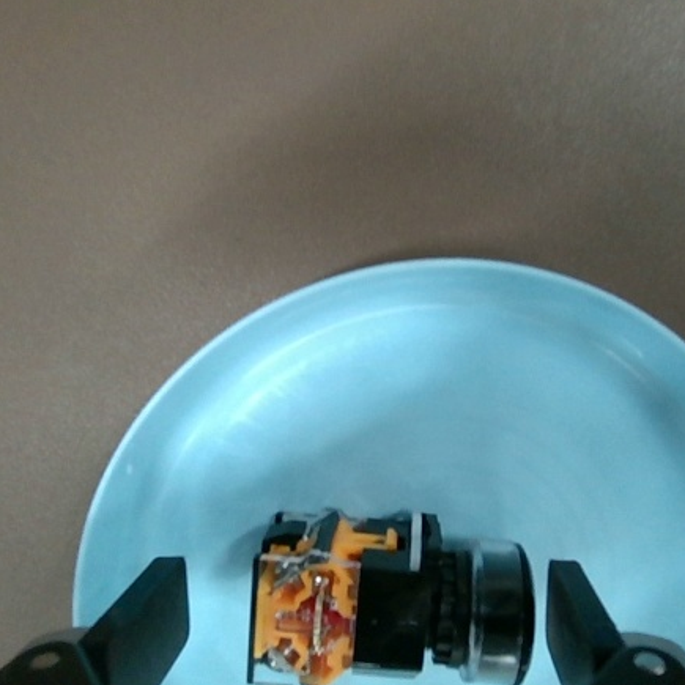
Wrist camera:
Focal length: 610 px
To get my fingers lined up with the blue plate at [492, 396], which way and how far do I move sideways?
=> right by 33 millimeters
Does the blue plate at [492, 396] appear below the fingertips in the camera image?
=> no
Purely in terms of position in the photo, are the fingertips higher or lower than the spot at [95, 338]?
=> lower
